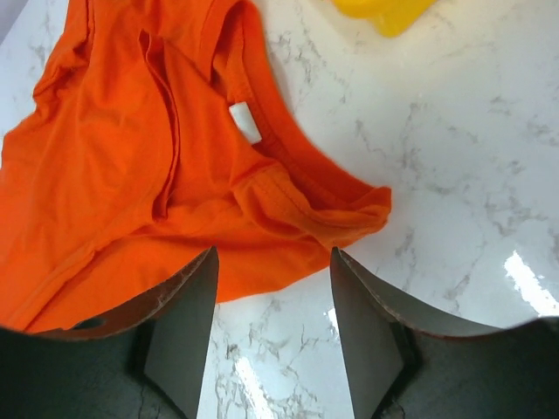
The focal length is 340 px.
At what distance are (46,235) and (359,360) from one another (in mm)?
369

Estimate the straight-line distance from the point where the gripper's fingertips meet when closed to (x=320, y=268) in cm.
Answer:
6.5

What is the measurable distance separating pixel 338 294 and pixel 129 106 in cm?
25.5

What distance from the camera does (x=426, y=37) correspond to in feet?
0.613

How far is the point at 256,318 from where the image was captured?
22.9cm

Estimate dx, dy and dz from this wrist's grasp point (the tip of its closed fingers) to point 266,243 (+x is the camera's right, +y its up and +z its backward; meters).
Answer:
(-0.005, 0.000, -0.072)

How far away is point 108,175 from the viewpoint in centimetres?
30.8

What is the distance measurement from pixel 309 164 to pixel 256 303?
99mm

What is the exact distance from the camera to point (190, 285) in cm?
10.3

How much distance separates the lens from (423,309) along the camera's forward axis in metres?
0.083

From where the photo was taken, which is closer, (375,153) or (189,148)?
(375,153)

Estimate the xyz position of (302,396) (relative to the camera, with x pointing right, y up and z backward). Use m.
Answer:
(0.015, -0.115, -0.210)

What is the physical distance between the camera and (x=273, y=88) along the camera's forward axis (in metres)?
0.223

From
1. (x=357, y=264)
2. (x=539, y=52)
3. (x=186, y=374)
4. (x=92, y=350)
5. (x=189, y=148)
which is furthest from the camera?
(x=189, y=148)

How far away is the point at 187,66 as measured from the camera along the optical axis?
25.7 centimetres

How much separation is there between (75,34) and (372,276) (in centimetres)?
38.3

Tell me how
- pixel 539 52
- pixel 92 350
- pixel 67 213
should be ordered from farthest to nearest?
1. pixel 67 213
2. pixel 539 52
3. pixel 92 350

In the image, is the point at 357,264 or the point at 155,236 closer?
the point at 357,264

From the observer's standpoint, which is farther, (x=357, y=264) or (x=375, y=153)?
(x=375, y=153)

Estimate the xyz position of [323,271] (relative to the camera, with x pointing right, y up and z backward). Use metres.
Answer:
(0.028, -0.037, -0.208)

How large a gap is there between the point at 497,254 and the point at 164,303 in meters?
0.157

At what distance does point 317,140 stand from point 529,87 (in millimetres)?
111

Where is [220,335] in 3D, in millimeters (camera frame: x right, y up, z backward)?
(-41, -89, -242)

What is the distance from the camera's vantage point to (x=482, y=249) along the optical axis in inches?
6.63

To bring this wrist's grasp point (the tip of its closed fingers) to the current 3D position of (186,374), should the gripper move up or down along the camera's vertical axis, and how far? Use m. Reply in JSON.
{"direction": "down", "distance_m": 0.026}

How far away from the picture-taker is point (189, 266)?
0.399 ft

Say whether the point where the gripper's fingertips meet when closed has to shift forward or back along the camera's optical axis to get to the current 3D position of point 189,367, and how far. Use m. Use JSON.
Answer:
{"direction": "back", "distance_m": 0.048}
